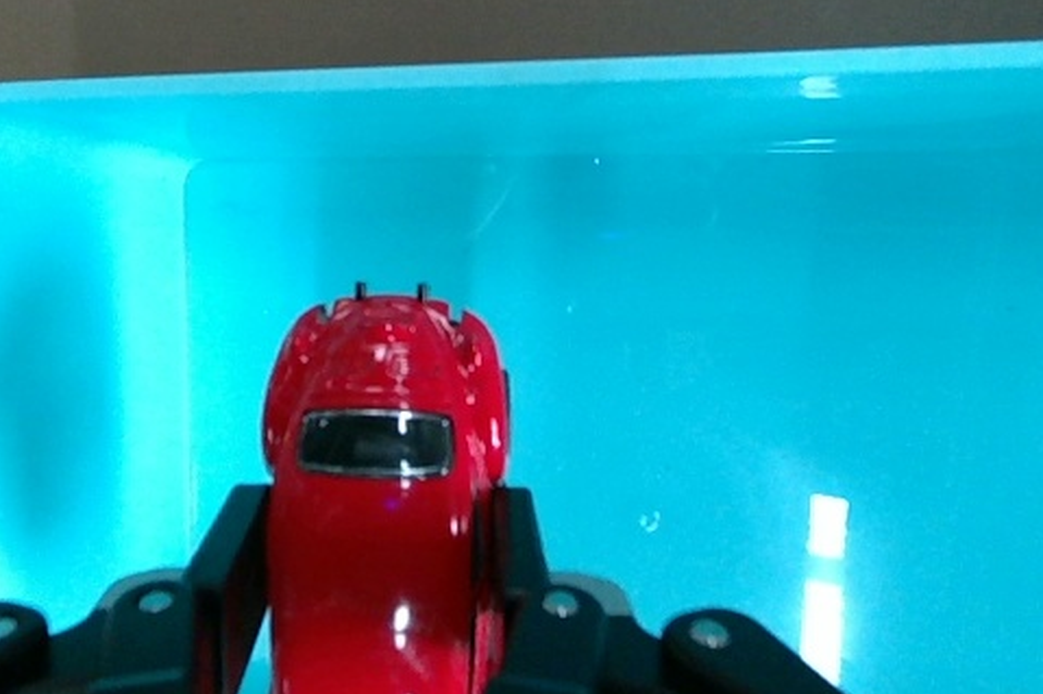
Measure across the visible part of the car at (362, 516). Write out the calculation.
Physical size ~ 3.7 cm
Endpoints: (268, 516), (488, 516)
Apparent size = 488 - 268 = 220 px
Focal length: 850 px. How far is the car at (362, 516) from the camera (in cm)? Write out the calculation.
Depth = focal length * physical size / apparent size = 850 * 3.7 / 220 = 14.3 cm
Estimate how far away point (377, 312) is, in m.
0.156
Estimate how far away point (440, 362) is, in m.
0.151
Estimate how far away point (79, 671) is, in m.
0.108
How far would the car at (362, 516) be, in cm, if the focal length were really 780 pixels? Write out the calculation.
Depth = focal length * physical size / apparent size = 780 * 3.7 / 220 = 13.1 cm
